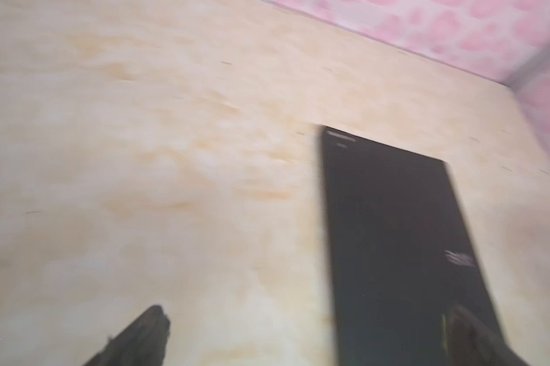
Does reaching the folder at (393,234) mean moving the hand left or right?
Right
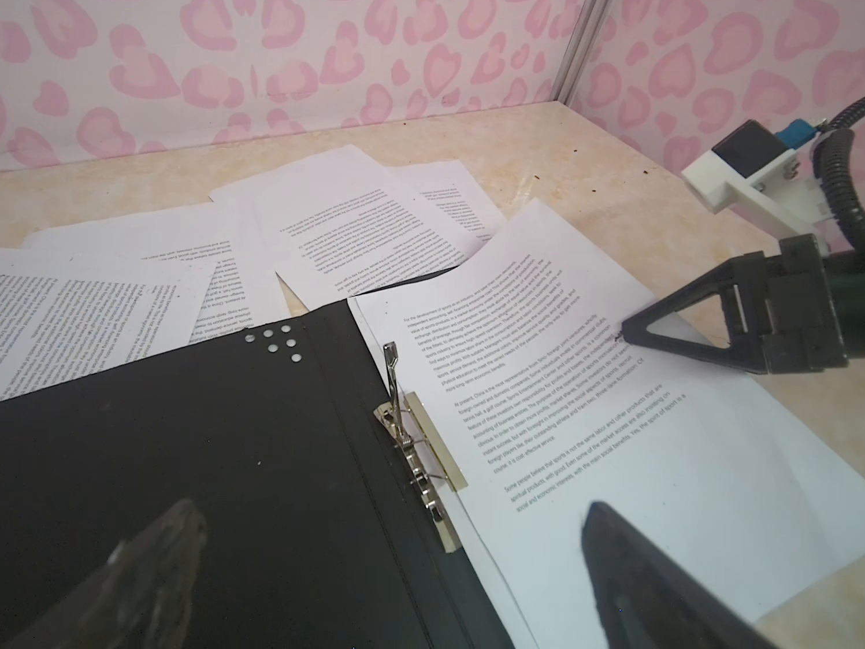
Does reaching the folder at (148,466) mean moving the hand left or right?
Left
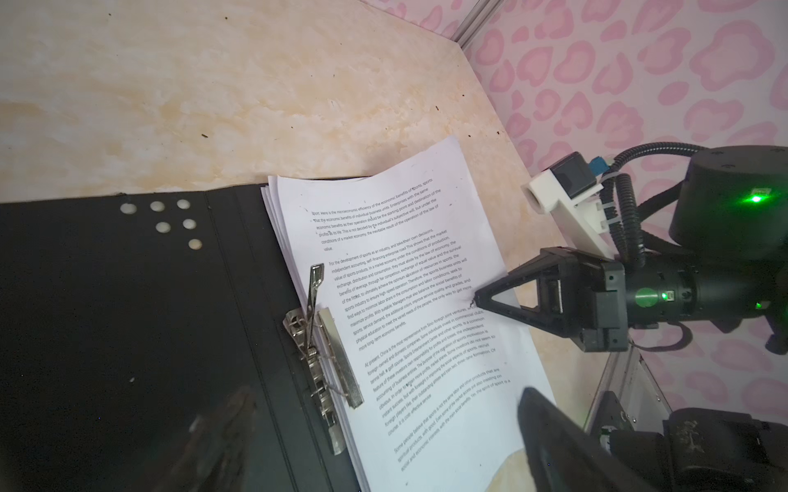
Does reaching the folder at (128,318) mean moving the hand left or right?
Left
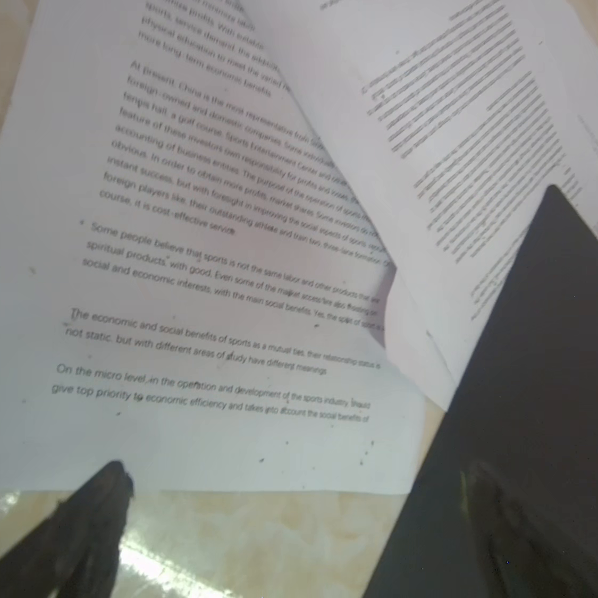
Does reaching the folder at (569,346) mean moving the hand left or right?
Right
